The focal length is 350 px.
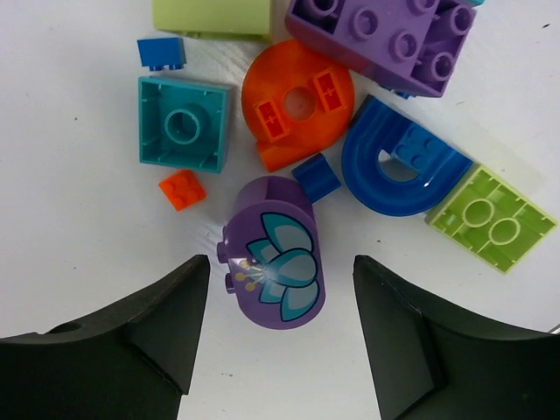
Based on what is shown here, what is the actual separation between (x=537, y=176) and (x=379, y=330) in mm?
114

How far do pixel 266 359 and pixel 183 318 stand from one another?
0.108 meters

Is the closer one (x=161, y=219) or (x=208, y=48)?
(x=208, y=48)

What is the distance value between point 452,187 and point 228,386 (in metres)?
0.173

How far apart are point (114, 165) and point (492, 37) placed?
0.169m

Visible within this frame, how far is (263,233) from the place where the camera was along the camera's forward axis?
0.126m

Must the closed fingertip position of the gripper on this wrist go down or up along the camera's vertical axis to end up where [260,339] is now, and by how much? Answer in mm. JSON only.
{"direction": "down", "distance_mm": 50}

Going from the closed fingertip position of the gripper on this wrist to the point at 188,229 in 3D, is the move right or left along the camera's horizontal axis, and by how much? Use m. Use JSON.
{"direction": "left", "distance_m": 0.045}

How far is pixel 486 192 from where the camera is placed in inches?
5.54

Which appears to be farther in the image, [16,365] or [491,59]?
[491,59]

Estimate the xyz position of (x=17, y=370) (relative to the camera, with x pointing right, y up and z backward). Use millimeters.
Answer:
(-37, -21, -47)

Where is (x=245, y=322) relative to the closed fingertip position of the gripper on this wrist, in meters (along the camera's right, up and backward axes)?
(-0.020, -0.039, -0.044)

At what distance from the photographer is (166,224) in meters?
0.168

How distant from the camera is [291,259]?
130 mm

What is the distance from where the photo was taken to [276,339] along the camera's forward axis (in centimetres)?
19.8

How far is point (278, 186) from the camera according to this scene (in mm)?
145

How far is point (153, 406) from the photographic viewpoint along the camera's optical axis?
88 millimetres

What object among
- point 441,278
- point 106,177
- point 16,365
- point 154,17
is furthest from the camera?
point 441,278

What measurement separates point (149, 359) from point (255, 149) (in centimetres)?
9.7

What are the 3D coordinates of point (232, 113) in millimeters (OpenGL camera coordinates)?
(-23, 43, -147)

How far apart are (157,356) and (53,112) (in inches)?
4.68

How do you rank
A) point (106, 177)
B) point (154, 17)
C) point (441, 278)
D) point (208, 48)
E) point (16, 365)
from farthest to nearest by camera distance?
point (441, 278) → point (106, 177) → point (208, 48) → point (154, 17) → point (16, 365)

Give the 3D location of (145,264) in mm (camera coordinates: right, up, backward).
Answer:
(-73, -26, -177)

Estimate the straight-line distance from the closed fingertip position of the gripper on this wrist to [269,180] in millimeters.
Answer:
36

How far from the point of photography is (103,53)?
137mm

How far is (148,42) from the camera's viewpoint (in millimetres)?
129

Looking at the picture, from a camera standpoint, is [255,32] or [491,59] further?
[491,59]
